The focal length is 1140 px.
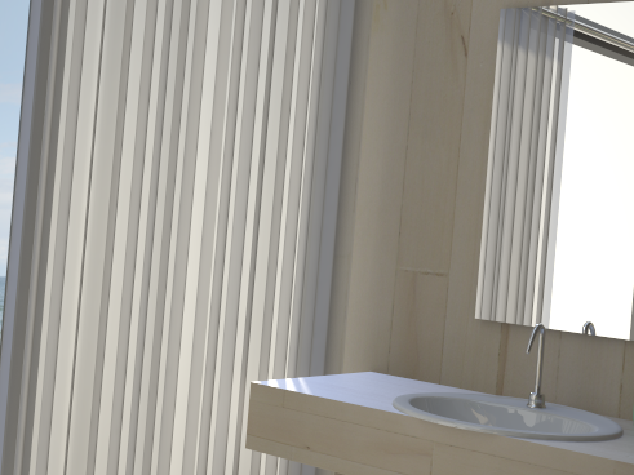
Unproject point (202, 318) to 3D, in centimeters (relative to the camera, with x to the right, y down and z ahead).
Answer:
(-30, 21, 296)

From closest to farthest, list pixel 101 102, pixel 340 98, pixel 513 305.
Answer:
pixel 101 102
pixel 513 305
pixel 340 98

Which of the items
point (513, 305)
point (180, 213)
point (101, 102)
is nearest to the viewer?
point (101, 102)

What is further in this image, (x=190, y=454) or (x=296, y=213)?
(x=296, y=213)

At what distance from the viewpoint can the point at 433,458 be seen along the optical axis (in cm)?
267

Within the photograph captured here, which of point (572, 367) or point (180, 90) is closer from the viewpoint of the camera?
point (180, 90)

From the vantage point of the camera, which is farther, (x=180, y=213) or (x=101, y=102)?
(x=180, y=213)

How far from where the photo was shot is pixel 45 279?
261cm

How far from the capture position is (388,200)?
11.3ft

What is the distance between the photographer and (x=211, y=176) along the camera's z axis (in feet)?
9.69

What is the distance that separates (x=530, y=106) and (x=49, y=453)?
1.54m

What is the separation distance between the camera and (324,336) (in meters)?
3.36

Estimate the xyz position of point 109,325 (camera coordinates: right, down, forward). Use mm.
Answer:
(-503, 213, 2769)

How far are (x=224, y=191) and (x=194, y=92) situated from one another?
0.28 metres

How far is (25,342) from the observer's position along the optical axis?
100 inches

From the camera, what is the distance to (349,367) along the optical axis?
350cm

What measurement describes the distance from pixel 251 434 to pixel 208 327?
305mm

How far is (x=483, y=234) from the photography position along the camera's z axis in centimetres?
319

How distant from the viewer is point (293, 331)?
10.7 feet

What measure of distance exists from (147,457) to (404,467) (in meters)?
0.64

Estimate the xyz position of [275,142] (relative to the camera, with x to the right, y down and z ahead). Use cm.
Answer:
(-11, -26, 317)

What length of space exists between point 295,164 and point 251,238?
0.85 ft

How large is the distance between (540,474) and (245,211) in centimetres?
106
